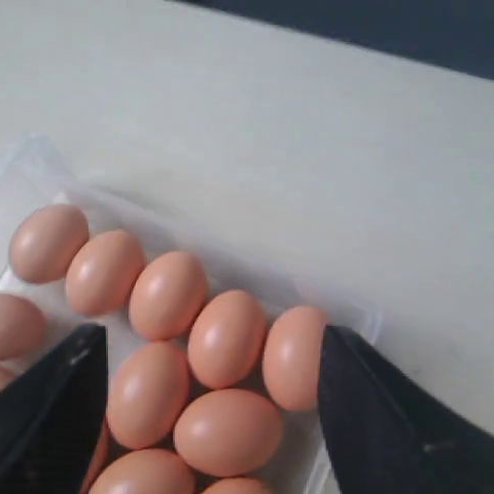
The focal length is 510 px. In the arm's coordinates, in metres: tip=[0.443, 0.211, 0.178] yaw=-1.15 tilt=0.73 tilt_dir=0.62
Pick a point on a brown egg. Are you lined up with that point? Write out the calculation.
Brown egg: pixel (227, 432)
Spot straight below the gripper: (261, 390)
Error right in the image: about -0.016 m
Error up in the image: about -0.020 m
Image right, in the arm's axes = (cos(yaw), sin(yaw)) = (cos(-1.15), sin(-1.15)) = (0.408, -0.913)
Image up, in the arm's axes = (-sin(yaw), cos(yaw)) = (0.913, 0.408)
Move = error right * image right + error up * image up = -0.016 * (0.408, -0.913) + (-0.020) * (0.913, 0.408) = (-0.025, 0.006) m
New position = tip + move = (0.443, 0.211) + (-0.025, 0.006) = (0.418, 0.217) m
Distance to move = sqrt((-0.025)^2 + 0.006^2) = 0.026 m
Lined up (within 0.02 m)? 0.026 >= 0.02, so no
